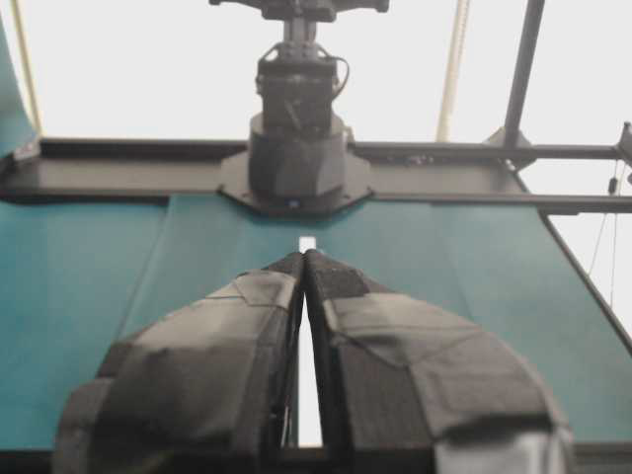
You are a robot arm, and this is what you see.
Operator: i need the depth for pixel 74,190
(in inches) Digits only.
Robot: 27.8
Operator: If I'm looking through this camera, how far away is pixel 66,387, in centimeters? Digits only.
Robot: 44.6
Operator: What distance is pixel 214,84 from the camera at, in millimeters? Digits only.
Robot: 1340
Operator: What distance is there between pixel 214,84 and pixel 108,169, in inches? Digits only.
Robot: 24.0
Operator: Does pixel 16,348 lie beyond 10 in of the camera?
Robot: yes
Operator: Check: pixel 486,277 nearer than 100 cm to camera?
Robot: yes
